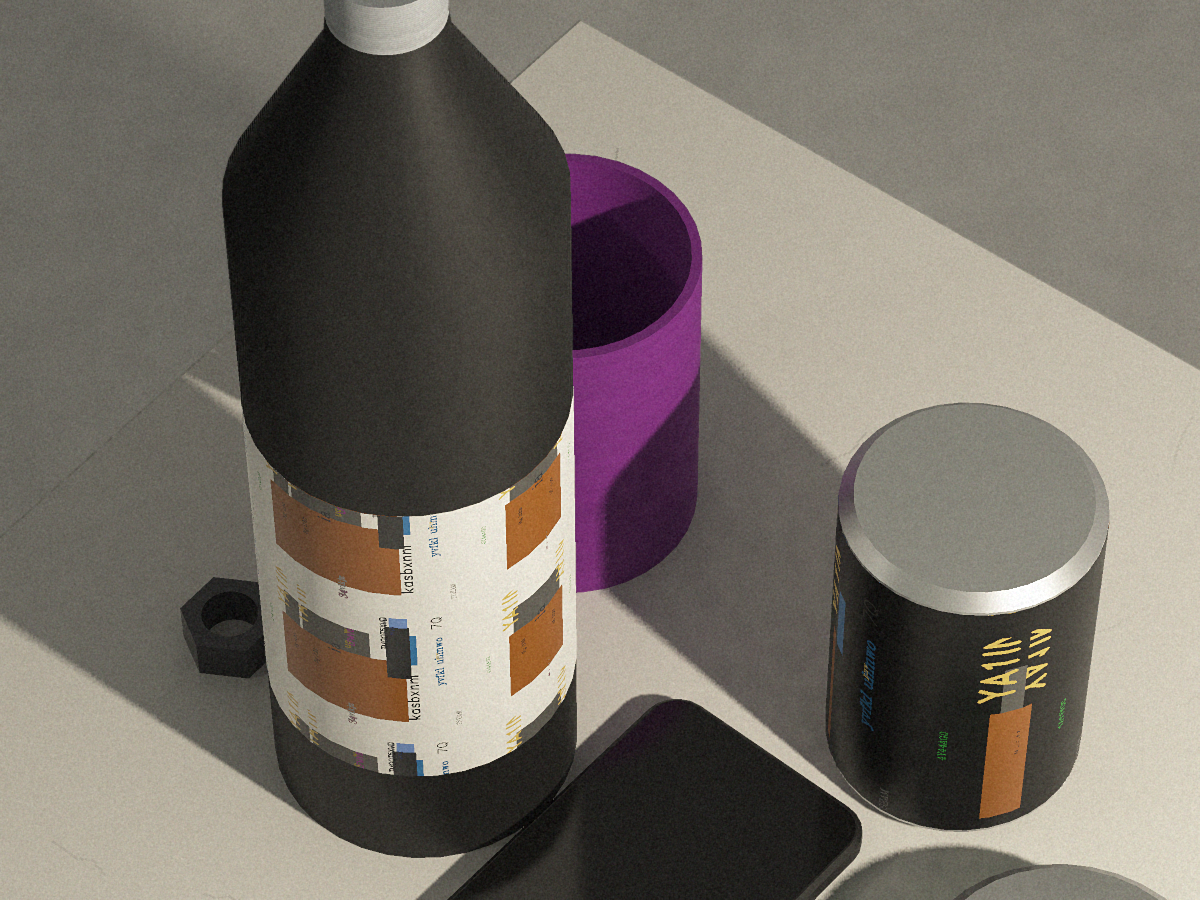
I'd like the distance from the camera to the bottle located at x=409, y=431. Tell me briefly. Depth: 1.16 m.
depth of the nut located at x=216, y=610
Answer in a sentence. The nut located at x=216, y=610 sits about 1.36 m away.
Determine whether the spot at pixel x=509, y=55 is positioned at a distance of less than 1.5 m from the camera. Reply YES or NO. NO
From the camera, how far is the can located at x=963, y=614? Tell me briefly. Maybe 1.23 m.
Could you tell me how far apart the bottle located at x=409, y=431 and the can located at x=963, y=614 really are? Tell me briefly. Somewhere around 0.17 m.
